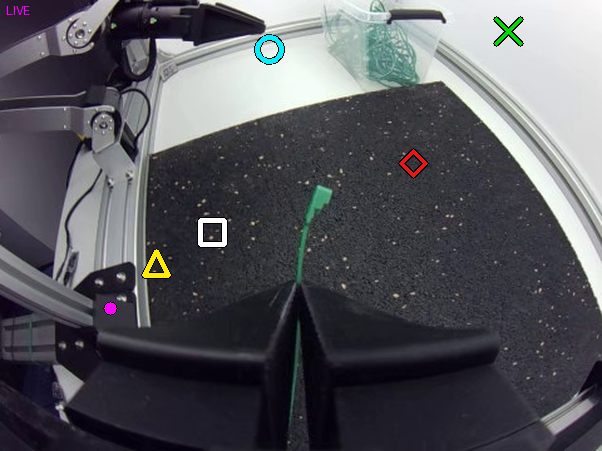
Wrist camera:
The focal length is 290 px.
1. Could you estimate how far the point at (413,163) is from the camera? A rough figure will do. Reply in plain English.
The point at (413,163) has a depth from the camera of 382mm.
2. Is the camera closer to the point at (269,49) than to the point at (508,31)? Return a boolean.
false
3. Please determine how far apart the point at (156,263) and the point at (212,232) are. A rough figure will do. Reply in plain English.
The estimated distance from the point at (212,232) to the point at (156,263) is 90mm.
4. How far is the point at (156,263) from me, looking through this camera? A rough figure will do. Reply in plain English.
The point at (156,263) appears at a camera distance of 341mm.
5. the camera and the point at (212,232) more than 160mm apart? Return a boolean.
true
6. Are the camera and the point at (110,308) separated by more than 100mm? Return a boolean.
true
